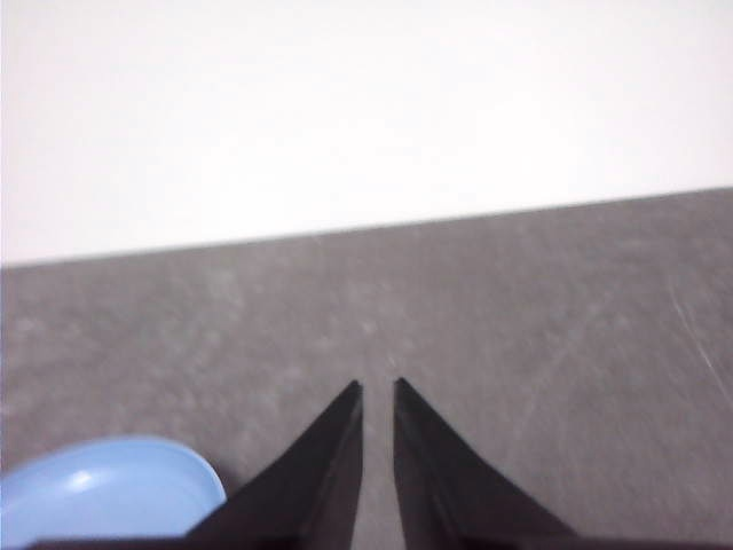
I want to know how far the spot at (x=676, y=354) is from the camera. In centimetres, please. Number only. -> 41.4
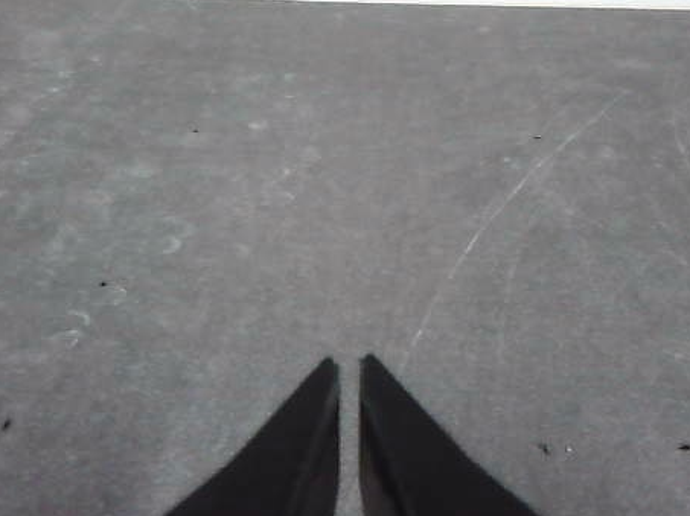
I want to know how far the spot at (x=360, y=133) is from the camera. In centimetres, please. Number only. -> 45.7
